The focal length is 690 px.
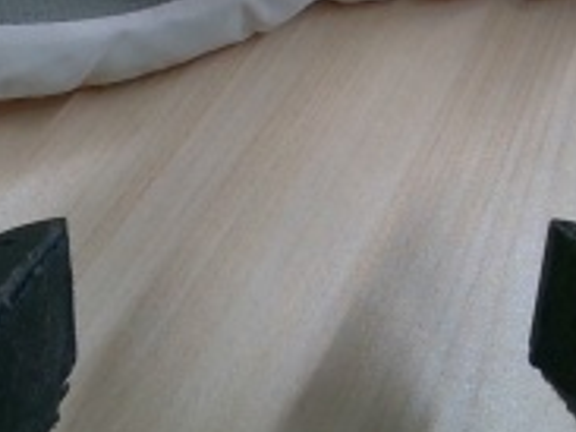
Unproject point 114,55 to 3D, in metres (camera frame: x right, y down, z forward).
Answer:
(-0.033, -0.030, 0.127)

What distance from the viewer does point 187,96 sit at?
0.140m

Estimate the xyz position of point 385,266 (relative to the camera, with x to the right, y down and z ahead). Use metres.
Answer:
(0.019, 0.010, 0.133)

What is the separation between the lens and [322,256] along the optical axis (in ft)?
0.431

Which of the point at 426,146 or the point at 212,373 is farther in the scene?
the point at 426,146

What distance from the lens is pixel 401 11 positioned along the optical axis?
15.8 centimetres

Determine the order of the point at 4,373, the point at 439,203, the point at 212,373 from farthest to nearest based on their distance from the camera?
the point at 439,203 > the point at 212,373 > the point at 4,373

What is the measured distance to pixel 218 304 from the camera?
124 mm

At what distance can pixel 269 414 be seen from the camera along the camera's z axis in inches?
4.66

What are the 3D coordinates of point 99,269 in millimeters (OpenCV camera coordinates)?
(-34, 10, 122)

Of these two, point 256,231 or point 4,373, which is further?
point 256,231

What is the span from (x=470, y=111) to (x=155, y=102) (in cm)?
6.7

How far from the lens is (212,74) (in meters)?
0.143

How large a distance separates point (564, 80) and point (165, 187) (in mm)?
94

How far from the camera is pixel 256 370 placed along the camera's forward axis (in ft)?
0.396

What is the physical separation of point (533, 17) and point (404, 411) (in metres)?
0.099

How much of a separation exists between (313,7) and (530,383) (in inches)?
3.56

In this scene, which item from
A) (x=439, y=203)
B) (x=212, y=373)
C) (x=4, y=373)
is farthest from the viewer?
(x=439, y=203)

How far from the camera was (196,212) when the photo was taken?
0.130 meters

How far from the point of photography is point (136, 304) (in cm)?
12.1

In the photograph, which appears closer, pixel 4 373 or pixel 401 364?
pixel 4 373

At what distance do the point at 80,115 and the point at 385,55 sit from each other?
0.221ft
